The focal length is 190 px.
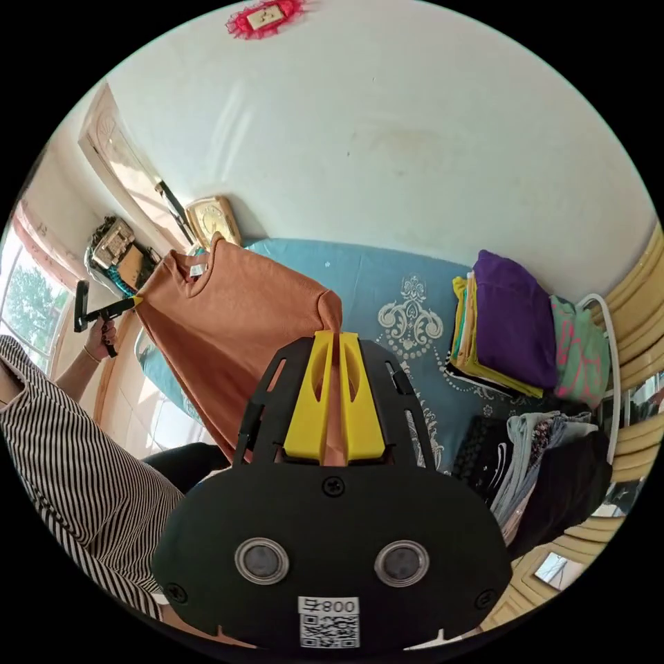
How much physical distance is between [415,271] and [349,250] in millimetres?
368

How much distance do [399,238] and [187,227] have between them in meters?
1.672

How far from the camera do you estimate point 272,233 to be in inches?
45.10

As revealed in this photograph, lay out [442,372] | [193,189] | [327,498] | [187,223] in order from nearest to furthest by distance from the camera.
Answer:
1. [327,498]
2. [442,372]
3. [193,189]
4. [187,223]

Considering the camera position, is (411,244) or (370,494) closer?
(370,494)

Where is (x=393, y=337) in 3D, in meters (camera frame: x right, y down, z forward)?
(0.250, 0.000, 0.789)

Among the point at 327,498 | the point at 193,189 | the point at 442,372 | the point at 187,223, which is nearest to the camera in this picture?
the point at 327,498

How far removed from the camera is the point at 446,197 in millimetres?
584

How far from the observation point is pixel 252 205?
94.4 centimetres

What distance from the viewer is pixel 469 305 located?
24.88 inches

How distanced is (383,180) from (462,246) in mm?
484

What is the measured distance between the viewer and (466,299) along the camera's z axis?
2.176 feet

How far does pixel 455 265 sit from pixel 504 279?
13.25 inches

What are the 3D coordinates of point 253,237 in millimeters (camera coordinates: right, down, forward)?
(-575, -709, 1216)

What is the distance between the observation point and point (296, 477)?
48mm

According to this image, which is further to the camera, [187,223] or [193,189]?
[187,223]

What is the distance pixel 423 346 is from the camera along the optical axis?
0.750 metres

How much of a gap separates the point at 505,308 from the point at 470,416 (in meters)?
0.421

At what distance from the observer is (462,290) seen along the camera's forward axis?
0.748 m

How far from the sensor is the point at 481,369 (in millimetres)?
516

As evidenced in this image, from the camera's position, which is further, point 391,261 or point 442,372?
point 391,261

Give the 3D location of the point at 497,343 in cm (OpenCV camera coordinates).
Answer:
(52.1, 2.0, 49.0)

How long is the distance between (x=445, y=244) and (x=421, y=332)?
0.468 meters
